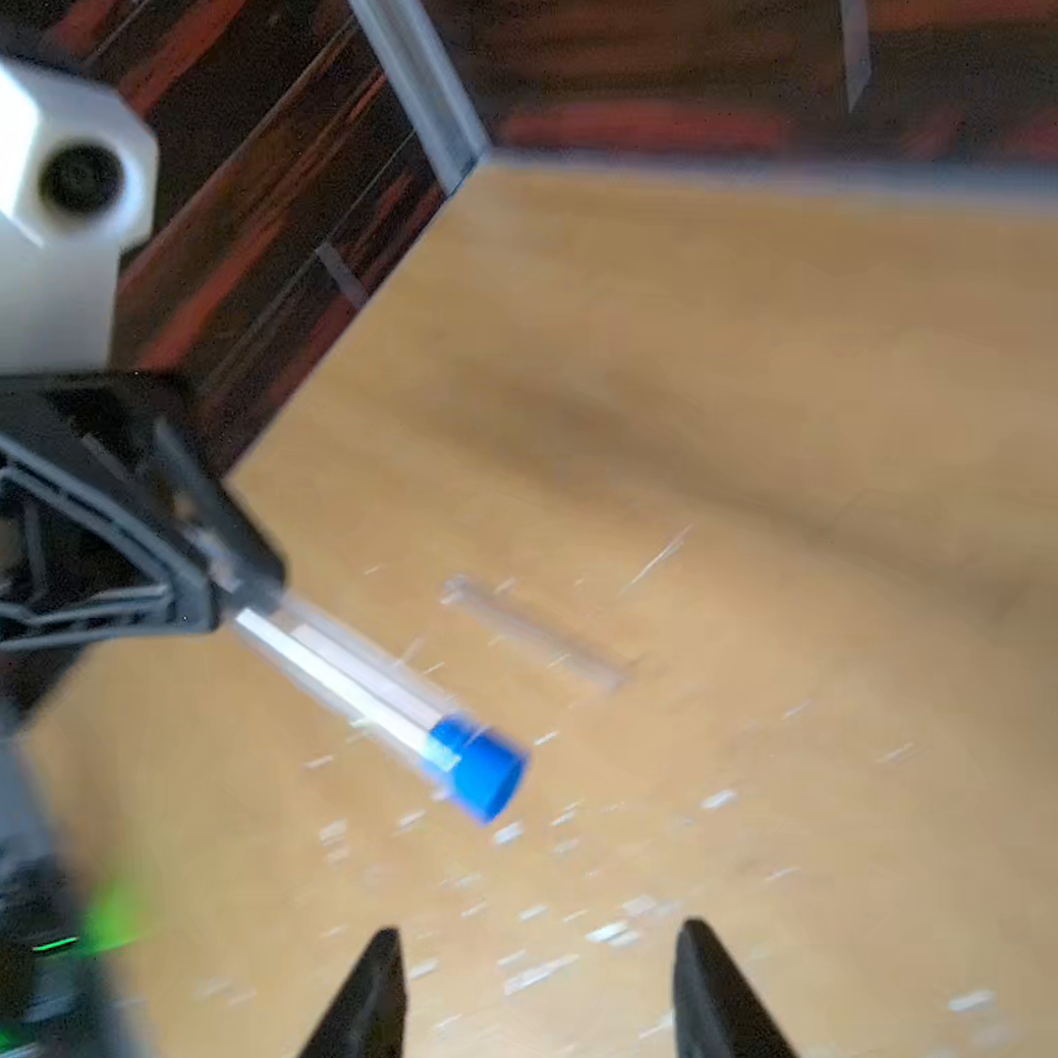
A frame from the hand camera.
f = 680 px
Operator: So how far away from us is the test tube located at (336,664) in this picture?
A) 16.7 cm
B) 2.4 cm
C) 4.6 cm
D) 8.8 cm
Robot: A
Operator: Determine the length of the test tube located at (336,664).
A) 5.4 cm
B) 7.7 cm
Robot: B
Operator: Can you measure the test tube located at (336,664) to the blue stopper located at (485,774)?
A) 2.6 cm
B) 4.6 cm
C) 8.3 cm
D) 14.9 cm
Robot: B
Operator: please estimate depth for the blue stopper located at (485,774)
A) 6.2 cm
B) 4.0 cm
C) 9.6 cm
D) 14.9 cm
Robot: D
